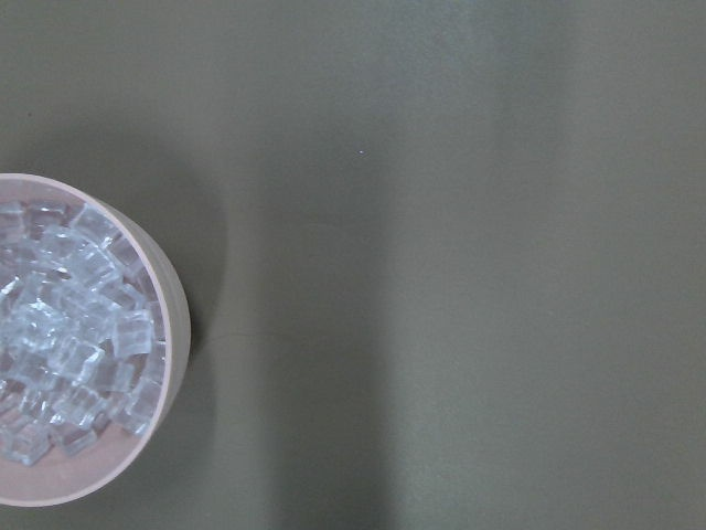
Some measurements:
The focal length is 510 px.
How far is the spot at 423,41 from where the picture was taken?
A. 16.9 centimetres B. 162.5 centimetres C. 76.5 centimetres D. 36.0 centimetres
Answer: D
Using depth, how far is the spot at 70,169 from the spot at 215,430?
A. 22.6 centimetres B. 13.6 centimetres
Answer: A
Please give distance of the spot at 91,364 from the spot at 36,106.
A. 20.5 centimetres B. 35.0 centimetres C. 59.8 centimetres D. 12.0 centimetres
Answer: A
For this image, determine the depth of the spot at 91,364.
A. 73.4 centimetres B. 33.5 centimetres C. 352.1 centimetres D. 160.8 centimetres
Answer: B
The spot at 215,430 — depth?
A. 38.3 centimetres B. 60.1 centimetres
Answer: A
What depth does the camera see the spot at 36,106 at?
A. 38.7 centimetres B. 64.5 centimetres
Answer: A
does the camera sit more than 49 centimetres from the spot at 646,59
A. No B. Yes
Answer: A
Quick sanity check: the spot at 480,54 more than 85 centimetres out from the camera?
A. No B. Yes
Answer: A
